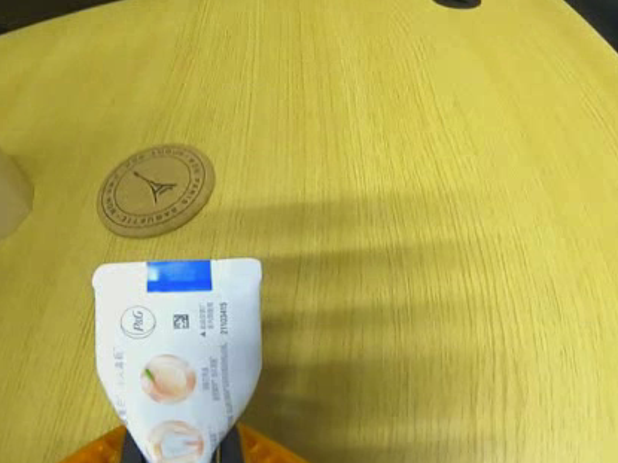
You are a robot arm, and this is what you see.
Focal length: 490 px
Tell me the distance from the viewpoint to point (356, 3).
0.475 m.
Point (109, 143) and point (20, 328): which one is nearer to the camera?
Point (20, 328).
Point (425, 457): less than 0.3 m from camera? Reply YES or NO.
YES.
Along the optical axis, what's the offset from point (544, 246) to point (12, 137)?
0.140 m.
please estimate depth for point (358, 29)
0.441 m.
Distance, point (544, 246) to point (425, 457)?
0.155 m.
